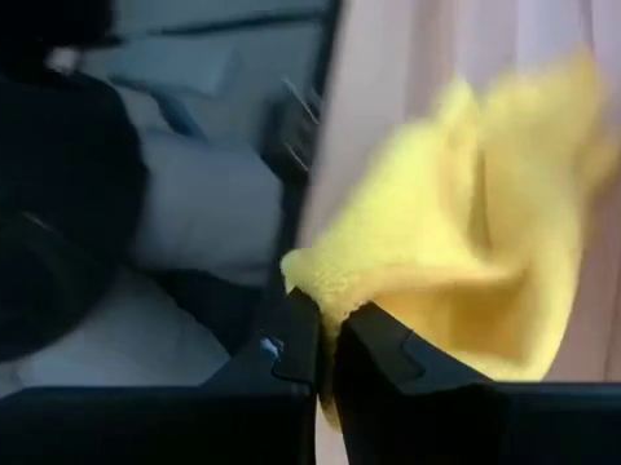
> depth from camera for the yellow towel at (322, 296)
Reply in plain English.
Estimated at 9.1 centimetres.
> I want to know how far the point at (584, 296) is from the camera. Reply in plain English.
Close to 22.8 centimetres.
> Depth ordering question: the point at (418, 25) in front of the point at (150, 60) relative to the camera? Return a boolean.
true
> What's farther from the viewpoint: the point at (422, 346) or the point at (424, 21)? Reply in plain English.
The point at (424, 21) is further.
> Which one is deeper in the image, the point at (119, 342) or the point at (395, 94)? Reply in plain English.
It's the point at (119, 342).
